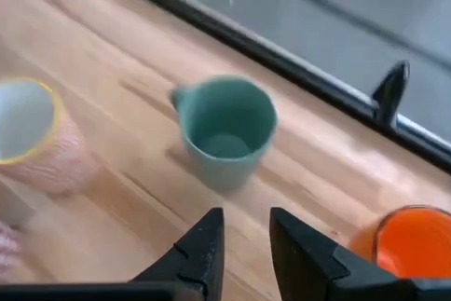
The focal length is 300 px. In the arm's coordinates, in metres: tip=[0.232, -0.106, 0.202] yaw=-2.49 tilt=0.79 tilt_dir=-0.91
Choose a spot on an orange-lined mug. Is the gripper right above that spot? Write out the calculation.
Orange-lined mug: at (9, 125)
Where the gripper would land: (234, 276)
Gap right in the image ≈ -0.202 m
Gap up in the image ≈ 0.118 m
Image right, in the arm's axes = (cos(yaw), sin(yaw)) = (cos(-2.49), sin(-2.49)) = (-0.795, -0.606)
Image up, in the arm's axes = (-sin(yaw), cos(yaw)) = (0.606, -0.795)
Move = gap right · image right + gap up · image up = -0.202 · (-0.795, -0.606) + 0.118 · (0.606, -0.795) = (0.232, 0.029) m
Target = tip + move = (0.232, -0.106) + (0.232, 0.029) = (0.464, -0.077) m
Length of the move = √(0.232² + 0.029²) = 0.234 m
Lined up (within 0.02 m)? 0.234 ≥ 0.02, so no
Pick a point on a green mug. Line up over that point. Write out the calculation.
Green mug: at (223, 106)
Where the gripper would land: (234, 276)
Gap right in the image ≈ -0.012 m
Gap up in the image ≈ 0.160 m
Image right, in the arm's axes = (cos(yaw), sin(yaw)) = (cos(-2.49), sin(-2.49)) = (-0.795, -0.606)
Image up, in the arm's axes = (-sin(yaw), cos(yaw)) = (0.606, -0.795)
Move = gap right · image right + gap up · image up = -0.012 · (-0.795, -0.606) + 0.160 · (0.606, -0.795) = (0.107, -0.120) m
Target = tip + move = (0.232, -0.106) + (0.107, -0.120) = (0.339, -0.226) m
Length of the move = √(0.107² + (-0.120)²) = 0.161 m
Lined up to begin with (within 0.02 m)? 0.161 ≥ 0.02, so no
